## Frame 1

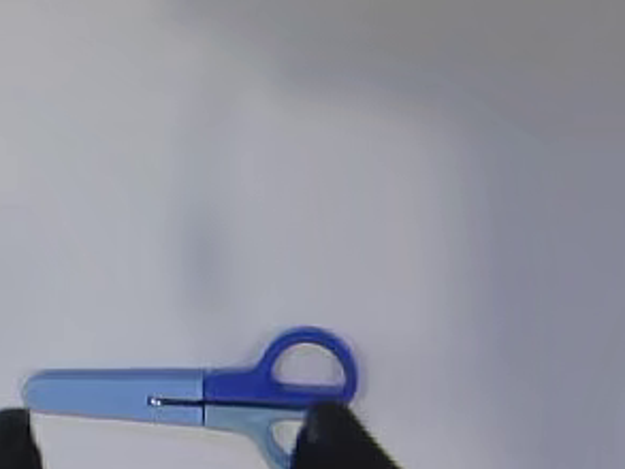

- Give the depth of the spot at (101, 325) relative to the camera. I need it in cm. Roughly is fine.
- The z-distance from the camera to the spot at (101, 325) is 39 cm.
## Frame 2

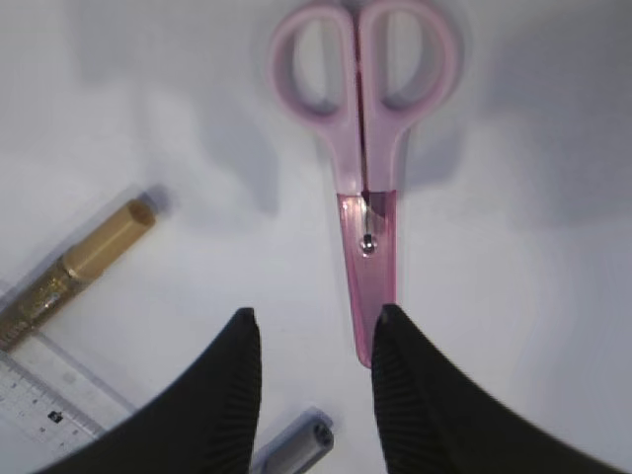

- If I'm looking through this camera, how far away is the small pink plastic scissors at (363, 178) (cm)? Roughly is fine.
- The distance from the camera to the small pink plastic scissors at (363, 178) is 15 cm.
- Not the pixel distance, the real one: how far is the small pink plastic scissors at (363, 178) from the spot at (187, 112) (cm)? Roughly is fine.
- The spot at (187, 112) lies at a distance from the small pink plastic scissors at (363, 178) of about 6 cm.
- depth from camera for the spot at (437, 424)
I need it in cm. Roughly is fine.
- The distance between the camera and the spot at (437, 424) comes out to 7 cm.
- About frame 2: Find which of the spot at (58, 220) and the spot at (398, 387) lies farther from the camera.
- Looking at the spot at (58, 220) and the spot at (398, 387), the one further back is the spot at (58, 220).
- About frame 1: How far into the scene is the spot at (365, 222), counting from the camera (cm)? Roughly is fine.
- Looking through the camera, the spot at (365, 222) is about 38 cm away.
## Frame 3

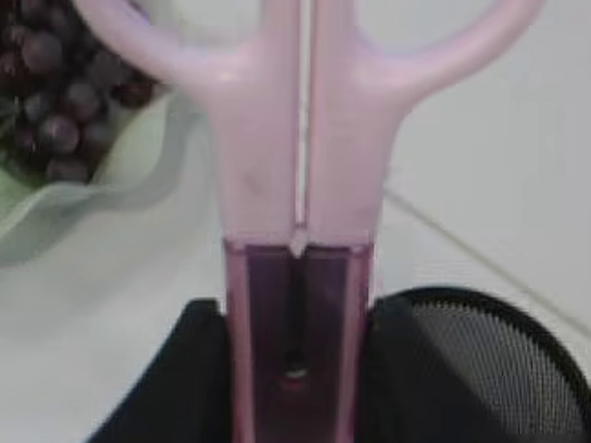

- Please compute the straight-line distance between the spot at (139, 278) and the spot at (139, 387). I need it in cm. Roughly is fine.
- In the real scene, the spot at (139, 278) and the spot at (139, 387) are separated by 33 cm, point to point.
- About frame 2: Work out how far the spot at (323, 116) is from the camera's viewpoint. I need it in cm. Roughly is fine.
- In camera coordinates, the spot at (323, 116) has a depth of 15 cm.
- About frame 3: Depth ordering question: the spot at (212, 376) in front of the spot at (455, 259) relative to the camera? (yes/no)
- Yes.
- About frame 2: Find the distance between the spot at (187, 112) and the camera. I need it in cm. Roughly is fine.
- The spot at (187, 112) has a depth from the camera of 15 cm.
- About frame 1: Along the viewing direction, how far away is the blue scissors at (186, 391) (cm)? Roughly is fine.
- The estimated depth of the blue scissors at (186, 391) from the camera is 38 cm.
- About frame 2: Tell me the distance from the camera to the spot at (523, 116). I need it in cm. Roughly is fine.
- The spot at (523, 116) sits 14 cm from the camera.
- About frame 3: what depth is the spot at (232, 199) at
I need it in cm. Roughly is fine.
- As far as I can tell, the spot at (232, 199) is 11 cm from the camera.
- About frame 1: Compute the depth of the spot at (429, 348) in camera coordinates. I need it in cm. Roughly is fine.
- The distance between the lens and the spot at (429, 348) is 38 cm.
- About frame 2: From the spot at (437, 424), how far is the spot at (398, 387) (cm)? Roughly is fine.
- Straight-line distance, the spot at (437, 424) to the spot at (398, 387): 2 cm.
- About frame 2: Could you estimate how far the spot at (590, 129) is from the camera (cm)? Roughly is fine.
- The range from the camera to the spot at (590, 129) is 14 cm.
